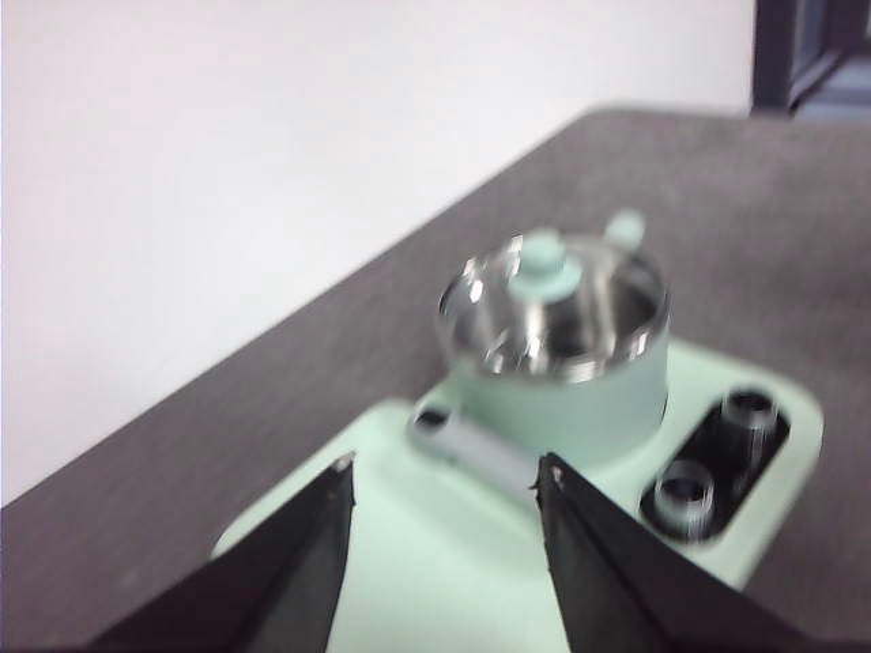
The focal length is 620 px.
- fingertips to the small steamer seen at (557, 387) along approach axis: 23.0 centimeters
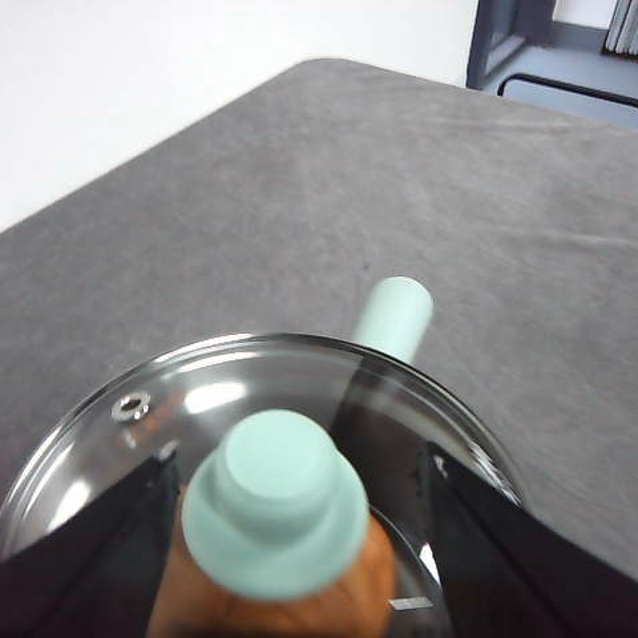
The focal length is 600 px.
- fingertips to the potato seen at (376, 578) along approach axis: 4.5 centimeters
